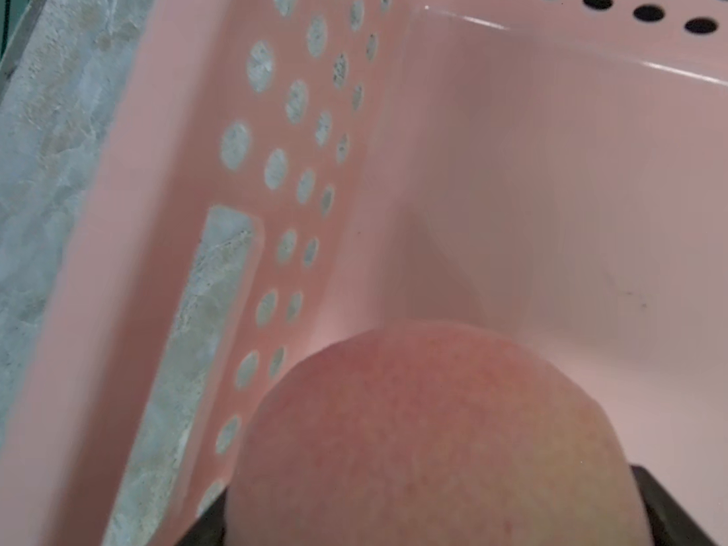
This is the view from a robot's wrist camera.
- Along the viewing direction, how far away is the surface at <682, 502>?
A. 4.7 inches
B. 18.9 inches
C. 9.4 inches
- A.
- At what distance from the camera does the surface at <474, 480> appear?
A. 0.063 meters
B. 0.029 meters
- A.
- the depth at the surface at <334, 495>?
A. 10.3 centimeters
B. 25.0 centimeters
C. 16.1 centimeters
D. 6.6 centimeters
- D.
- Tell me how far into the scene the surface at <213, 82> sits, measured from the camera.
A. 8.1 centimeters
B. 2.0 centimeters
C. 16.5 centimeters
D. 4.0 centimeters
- A.
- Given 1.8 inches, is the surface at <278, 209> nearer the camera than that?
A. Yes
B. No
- B.
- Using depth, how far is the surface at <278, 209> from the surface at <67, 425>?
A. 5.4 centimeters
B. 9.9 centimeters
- A.
